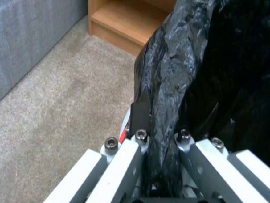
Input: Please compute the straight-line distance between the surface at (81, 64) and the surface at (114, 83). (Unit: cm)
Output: roughly 13.9 cm
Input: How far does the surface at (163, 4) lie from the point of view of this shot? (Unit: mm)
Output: roughly 734 mm
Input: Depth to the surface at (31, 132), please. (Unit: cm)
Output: roughly 39.9 cm
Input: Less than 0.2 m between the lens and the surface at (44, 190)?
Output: no
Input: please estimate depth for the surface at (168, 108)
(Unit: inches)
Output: roughly 3.9 in
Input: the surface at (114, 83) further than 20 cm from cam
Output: yes
